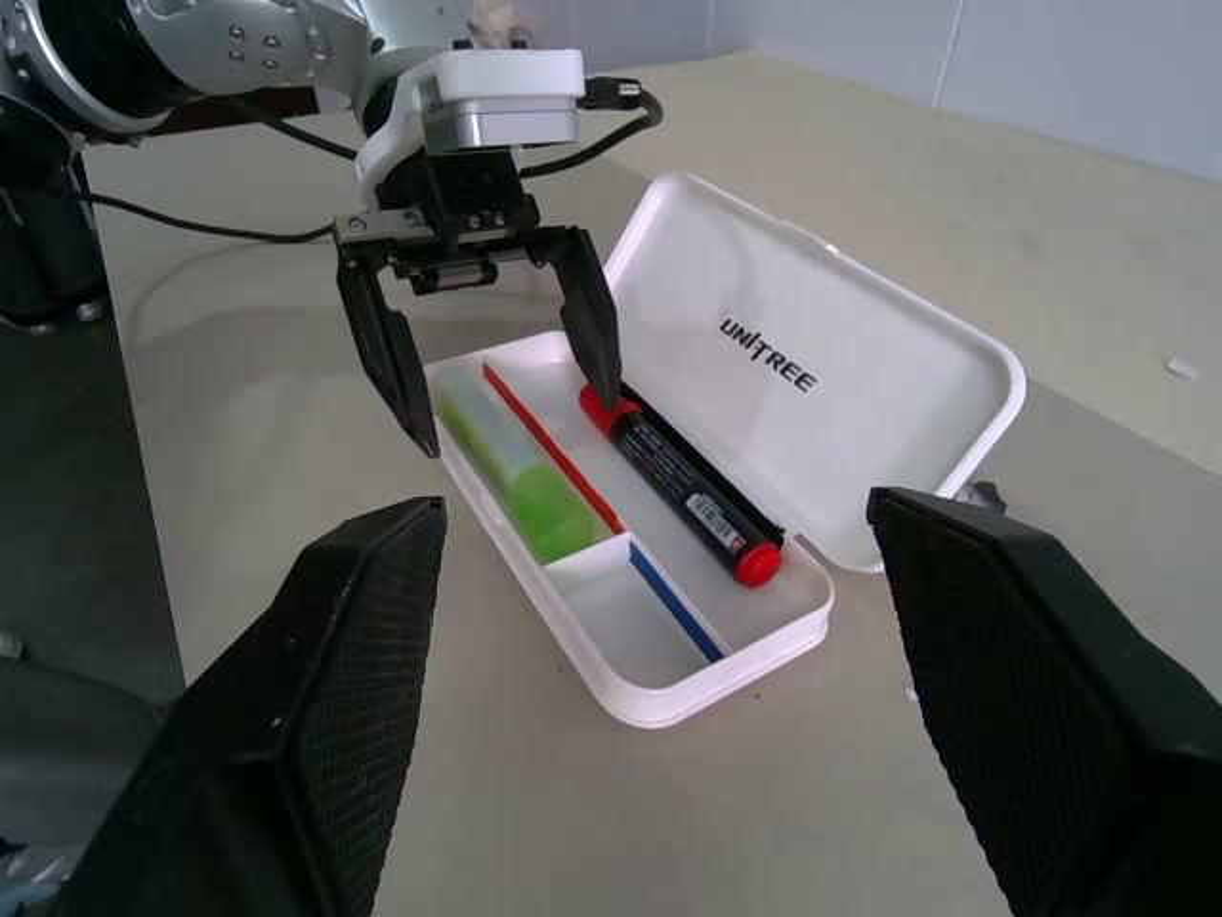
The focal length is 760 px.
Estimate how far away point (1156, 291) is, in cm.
44.2
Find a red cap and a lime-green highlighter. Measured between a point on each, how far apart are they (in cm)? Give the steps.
Red cap: at (757, 568), depth ≈ 26.9 cm
Lime-green highlighter: at (554, 520), depth ≈ 28.8 cm
Gap in the image plane ≈ 7.5 cm
Depth gap = 28.8 − 26.9 = 1.9 cm
Distance = √(gap in the image plane² + depth gap²) = √(7.5² + 1.9²) = 7.7 cm
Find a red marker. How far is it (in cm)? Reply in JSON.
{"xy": [728, 533], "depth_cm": 28.1}
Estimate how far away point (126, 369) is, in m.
0.385
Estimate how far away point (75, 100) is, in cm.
30.0
